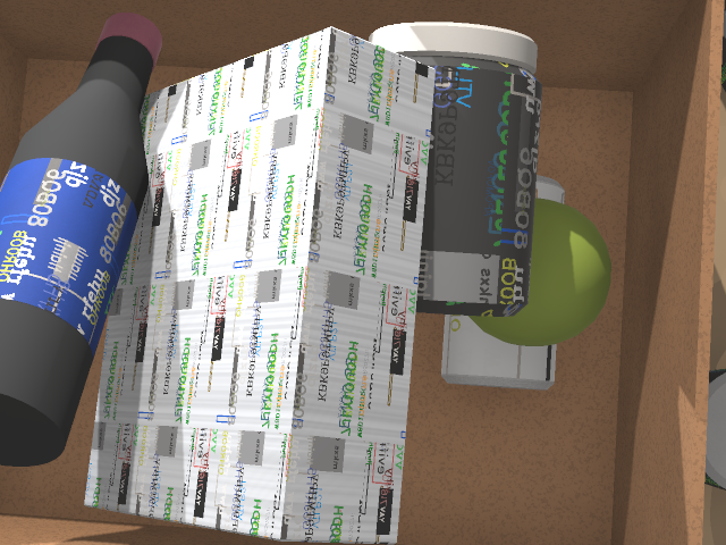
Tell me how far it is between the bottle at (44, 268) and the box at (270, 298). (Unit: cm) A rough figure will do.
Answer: 9 cm
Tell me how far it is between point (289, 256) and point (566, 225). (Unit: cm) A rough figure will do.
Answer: 18 cm
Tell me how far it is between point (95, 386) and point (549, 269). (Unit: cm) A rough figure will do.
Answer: 31 cm
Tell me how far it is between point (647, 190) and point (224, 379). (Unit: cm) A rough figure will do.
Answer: 29 cm
